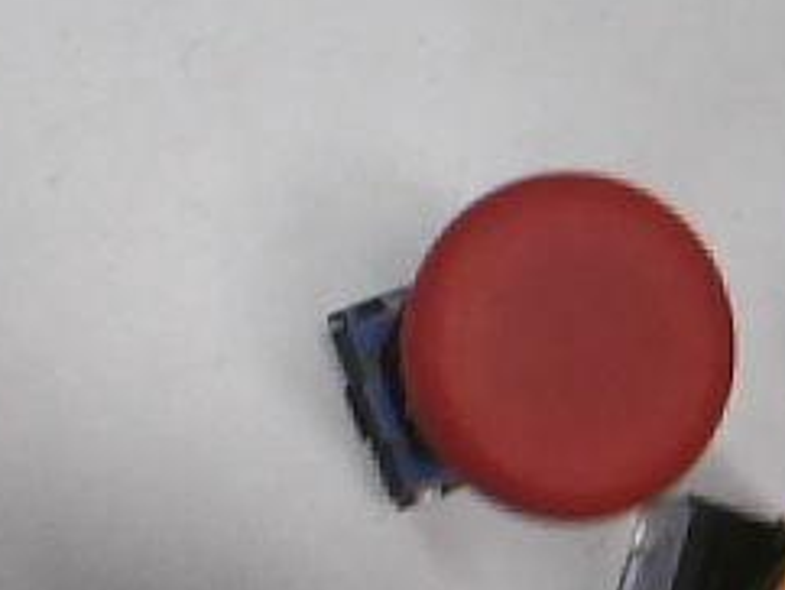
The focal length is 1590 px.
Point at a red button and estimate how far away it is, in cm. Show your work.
Location: (569, 309)
Opposite edges: (567, 176), (567, 517)
Apparent size = 517 - 176 = 341 px
Physical size: about 3.8 cm
Depth = focal length * physical size / apparent size = 1590 * 3.8 / 341 = 17.7 cm
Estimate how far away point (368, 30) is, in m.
0.248
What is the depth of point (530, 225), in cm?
17.6
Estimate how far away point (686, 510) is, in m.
0.240
